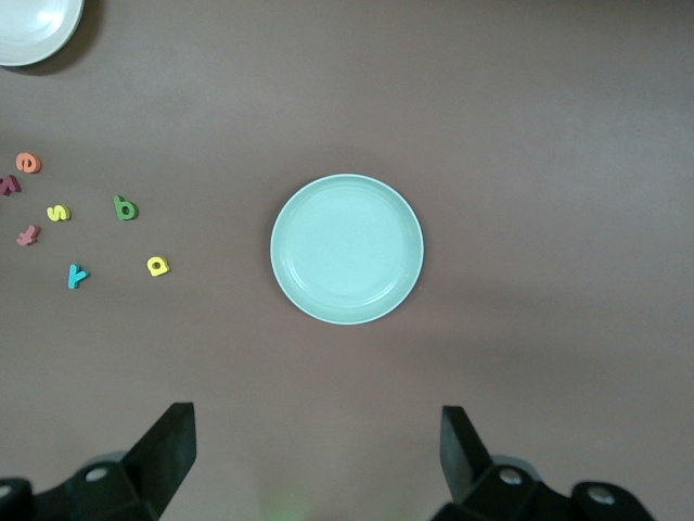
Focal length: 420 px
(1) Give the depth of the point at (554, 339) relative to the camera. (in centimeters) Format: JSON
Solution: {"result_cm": 59.3}
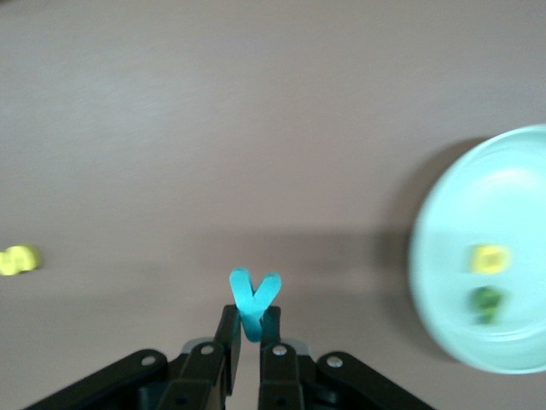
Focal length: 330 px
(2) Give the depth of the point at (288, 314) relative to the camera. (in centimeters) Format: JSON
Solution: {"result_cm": 27.0}
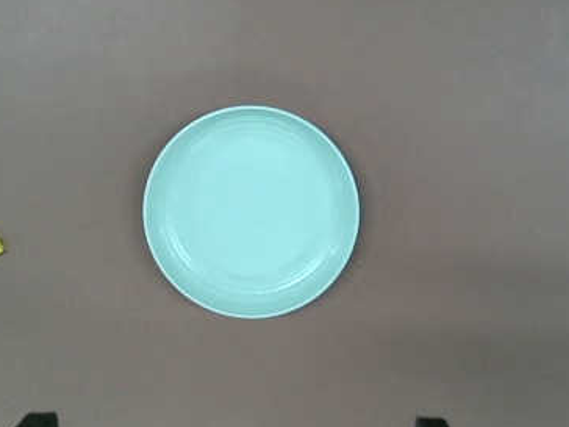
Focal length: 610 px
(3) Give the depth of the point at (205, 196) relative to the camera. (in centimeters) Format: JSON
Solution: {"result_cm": 57.7}
